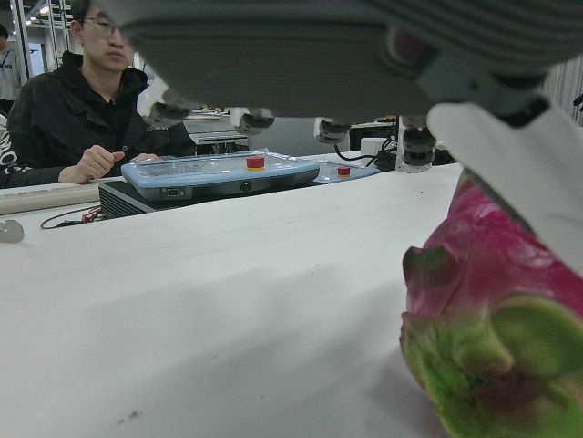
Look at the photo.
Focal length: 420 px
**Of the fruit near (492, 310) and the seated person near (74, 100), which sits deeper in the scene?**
seated person

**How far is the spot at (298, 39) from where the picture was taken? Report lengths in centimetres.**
8.4

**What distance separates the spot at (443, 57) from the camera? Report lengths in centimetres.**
7.8

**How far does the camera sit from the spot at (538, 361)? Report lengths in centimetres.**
13.7

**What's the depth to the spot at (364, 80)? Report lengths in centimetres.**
9.6

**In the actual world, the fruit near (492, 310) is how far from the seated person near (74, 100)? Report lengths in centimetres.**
131.0

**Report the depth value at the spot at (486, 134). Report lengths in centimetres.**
8.7

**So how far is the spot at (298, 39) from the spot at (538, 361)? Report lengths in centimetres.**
12.6

